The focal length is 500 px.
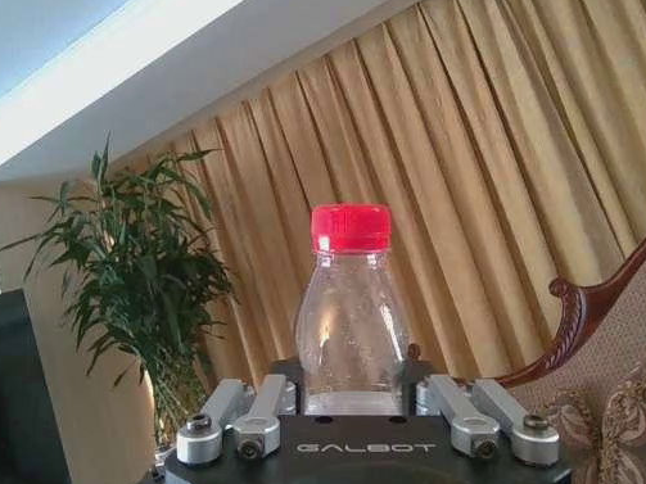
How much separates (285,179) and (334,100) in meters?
0.472

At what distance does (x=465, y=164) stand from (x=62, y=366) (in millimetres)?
2250

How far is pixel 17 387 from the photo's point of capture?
2.177 meters

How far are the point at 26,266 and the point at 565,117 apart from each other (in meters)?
2.690

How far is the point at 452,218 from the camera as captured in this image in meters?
2.285

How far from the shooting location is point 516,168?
2144mm

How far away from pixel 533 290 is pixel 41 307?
95.21 inches

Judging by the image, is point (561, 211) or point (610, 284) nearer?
point (610, 284)

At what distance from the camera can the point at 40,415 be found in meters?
2.182

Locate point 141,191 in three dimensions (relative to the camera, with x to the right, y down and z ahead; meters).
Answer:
(-0.851, -0.235, 2.375)

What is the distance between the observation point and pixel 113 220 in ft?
7.261

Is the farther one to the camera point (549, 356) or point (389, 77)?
point (389, 77)

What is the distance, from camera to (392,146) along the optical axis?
2431mm

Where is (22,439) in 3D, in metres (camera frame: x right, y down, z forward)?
(-1.294, 0.854, 2.129)

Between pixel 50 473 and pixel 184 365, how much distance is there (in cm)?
74.6

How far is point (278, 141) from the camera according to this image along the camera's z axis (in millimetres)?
2687

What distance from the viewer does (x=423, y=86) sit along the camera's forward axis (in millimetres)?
2364

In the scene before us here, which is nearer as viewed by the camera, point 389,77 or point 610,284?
point 610,284

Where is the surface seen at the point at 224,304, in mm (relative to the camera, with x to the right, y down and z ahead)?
(-550, 353, 2808)

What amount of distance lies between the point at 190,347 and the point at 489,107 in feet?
5.456

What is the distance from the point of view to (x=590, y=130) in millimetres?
2067
